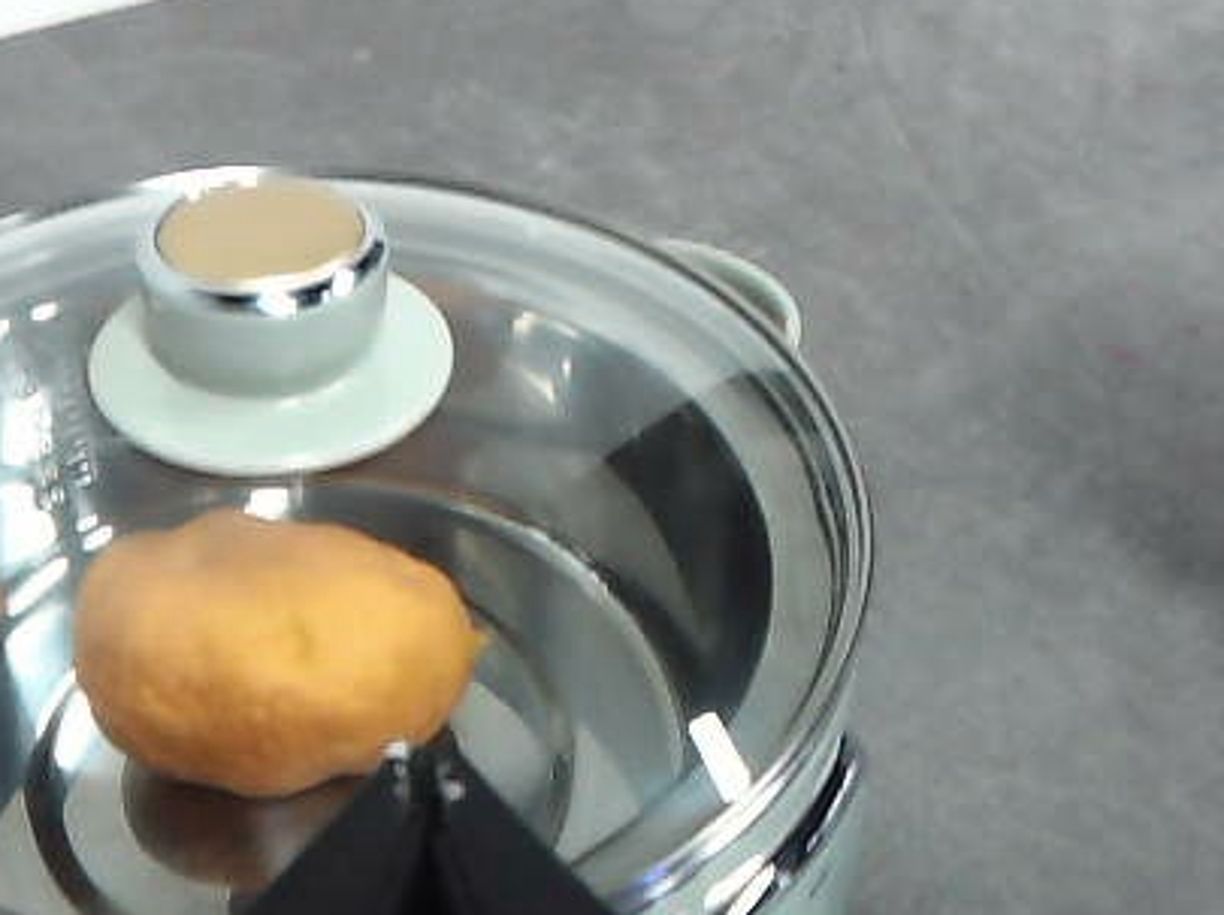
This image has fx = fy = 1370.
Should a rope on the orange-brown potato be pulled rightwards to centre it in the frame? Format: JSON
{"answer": "yes"}
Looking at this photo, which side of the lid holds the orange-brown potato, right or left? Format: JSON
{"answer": "left"}
